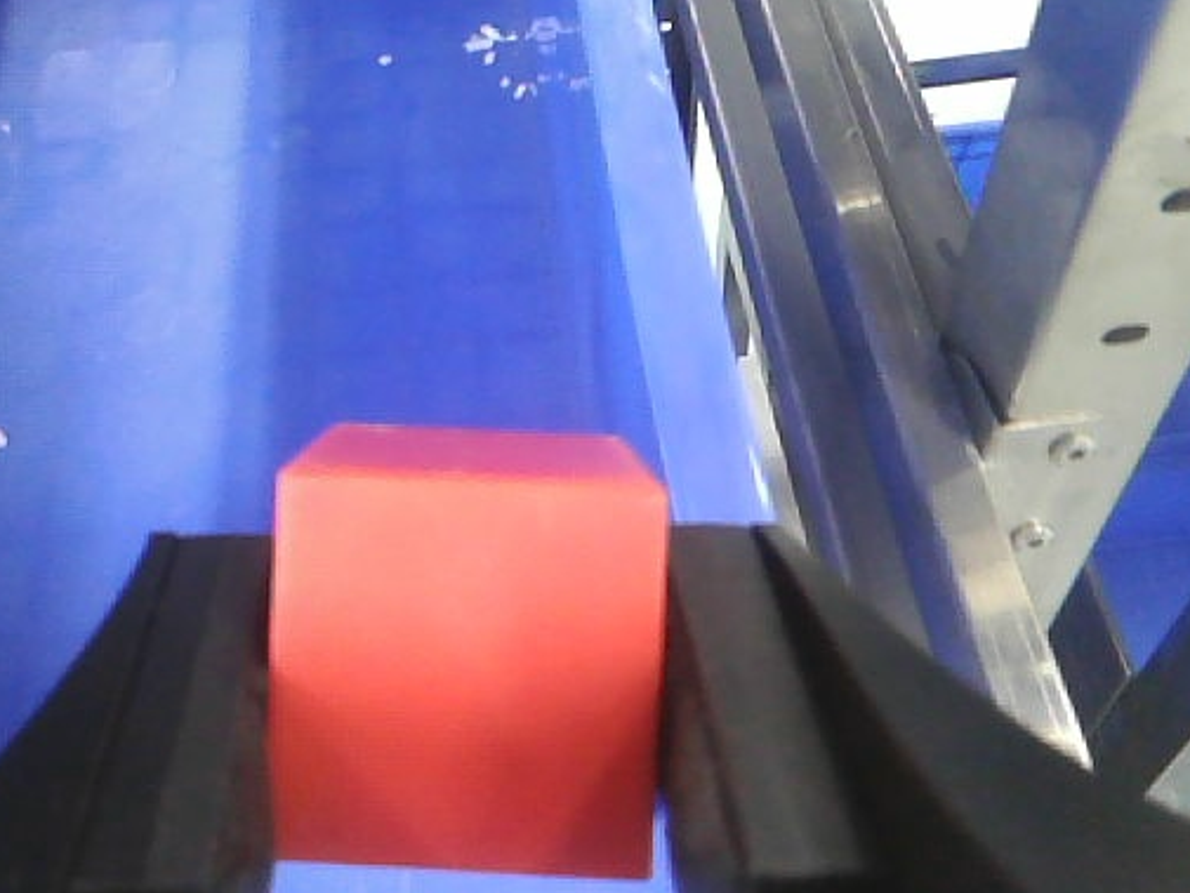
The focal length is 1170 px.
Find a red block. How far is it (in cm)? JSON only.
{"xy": [467, 684], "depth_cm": 9.8}
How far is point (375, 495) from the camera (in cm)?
9.7
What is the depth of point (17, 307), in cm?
45.2
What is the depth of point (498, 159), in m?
0.478
